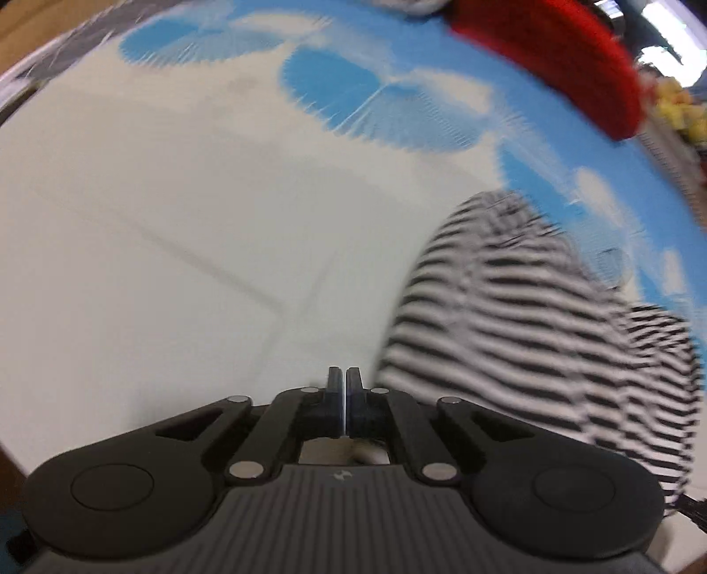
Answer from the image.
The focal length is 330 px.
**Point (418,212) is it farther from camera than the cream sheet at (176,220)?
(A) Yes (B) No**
A

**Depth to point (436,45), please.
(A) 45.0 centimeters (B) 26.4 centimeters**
A

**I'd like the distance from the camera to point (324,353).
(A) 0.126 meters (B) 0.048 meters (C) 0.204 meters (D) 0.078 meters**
C

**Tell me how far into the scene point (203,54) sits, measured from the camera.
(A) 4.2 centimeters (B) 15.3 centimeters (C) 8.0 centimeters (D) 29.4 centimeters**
D

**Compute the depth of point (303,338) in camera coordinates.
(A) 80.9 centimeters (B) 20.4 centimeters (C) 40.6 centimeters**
B

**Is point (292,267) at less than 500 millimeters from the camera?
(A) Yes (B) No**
A

